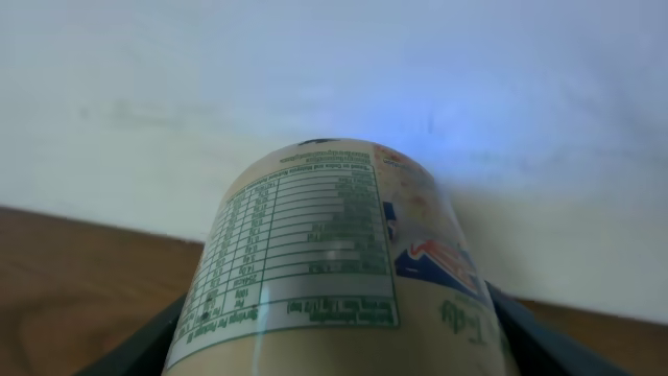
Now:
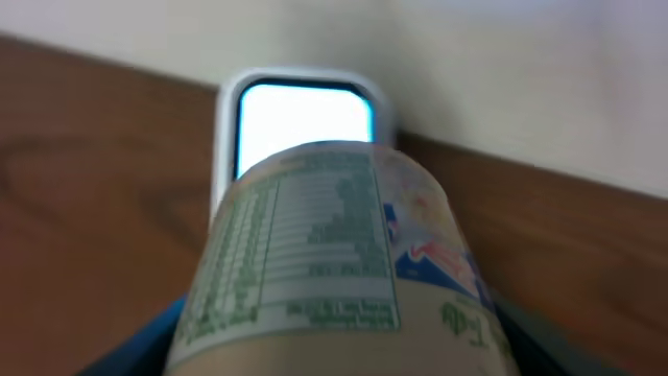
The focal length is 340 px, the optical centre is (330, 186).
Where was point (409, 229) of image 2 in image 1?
on the gripper
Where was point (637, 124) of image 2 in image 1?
out of view
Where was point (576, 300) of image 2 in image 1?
out of view
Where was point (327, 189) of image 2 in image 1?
moved
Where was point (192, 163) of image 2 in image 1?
hidden
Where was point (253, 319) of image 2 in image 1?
on the gripper
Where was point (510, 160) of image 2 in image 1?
[563, 304]
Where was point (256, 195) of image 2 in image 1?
on the gripper
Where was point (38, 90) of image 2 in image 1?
[131, 273]
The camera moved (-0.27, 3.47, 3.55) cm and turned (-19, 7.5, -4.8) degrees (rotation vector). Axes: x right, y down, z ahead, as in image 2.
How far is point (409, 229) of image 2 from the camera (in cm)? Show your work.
Match in image 1: it moves with the camera, so can't triangulate
Depth by eye ~ 6.8 cm
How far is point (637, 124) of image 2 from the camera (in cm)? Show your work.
Match in image 1: out of view, so can't triangulate
Depth by eye ~ 26.3 cm
